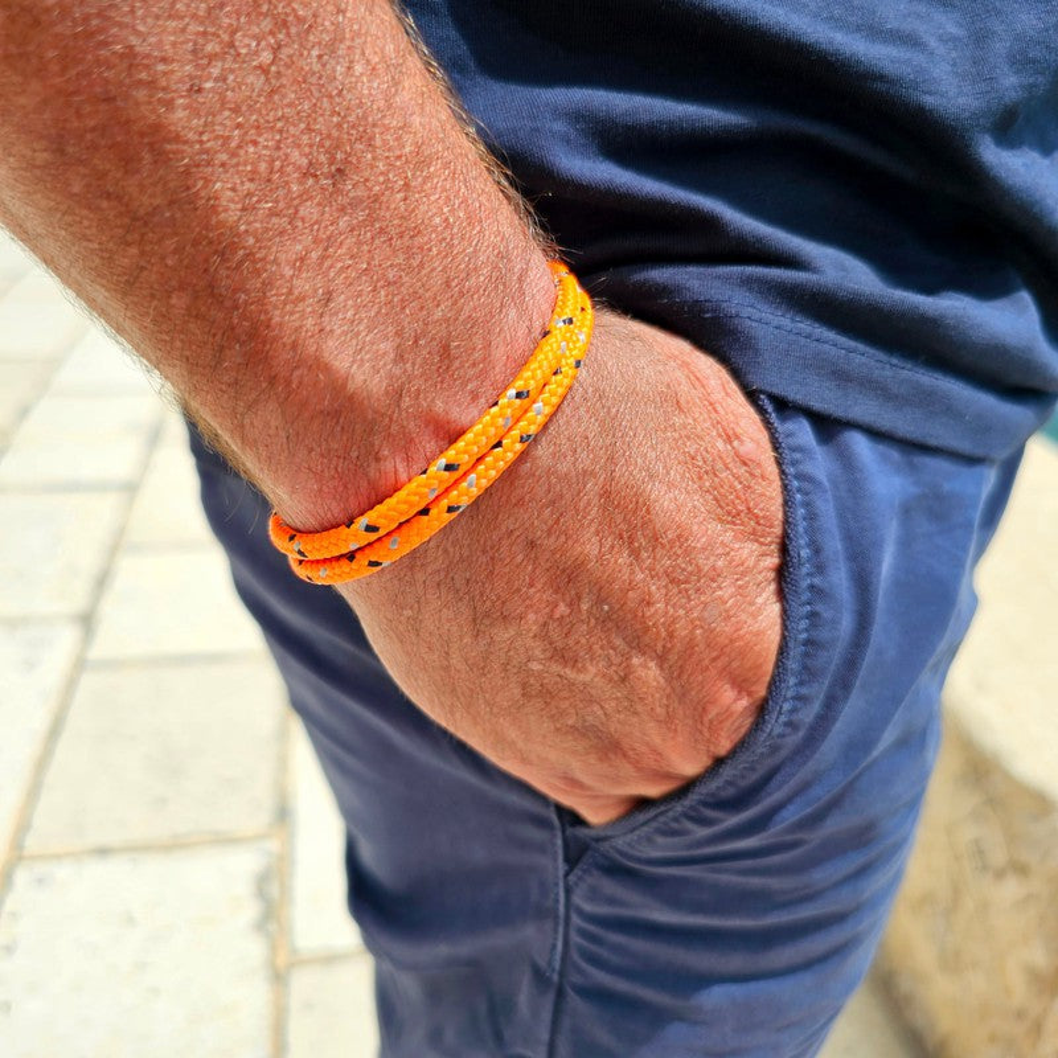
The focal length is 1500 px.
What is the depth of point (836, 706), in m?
0.312
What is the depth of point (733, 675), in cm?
30.5
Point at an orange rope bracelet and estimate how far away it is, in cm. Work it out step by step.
Location: (454, 462)
Opposite edges: (314, 583), (591, 324)
Size in the image = √((591 - 314)² + (583 - 324)²) = 379 px
Physical size ≈ 7.0 cm
Distance from the camera = focal length · physical size / size in the image = 1500 · 7.0 / 379 = 27.7 cm
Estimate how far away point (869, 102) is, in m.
0.311
